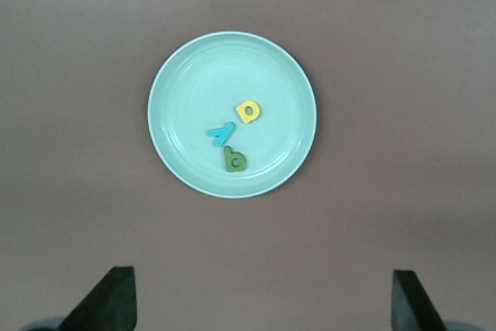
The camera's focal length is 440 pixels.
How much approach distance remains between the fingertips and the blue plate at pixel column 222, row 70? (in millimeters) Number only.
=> 373
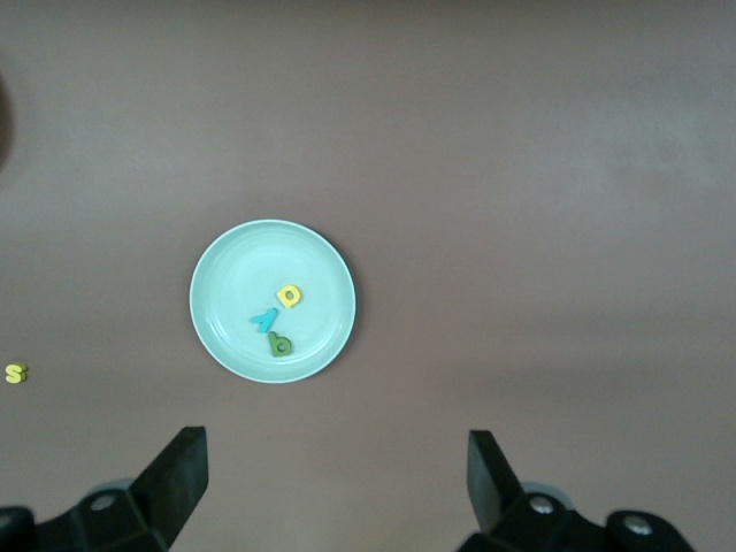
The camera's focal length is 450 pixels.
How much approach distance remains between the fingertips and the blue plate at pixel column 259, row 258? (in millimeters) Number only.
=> 387
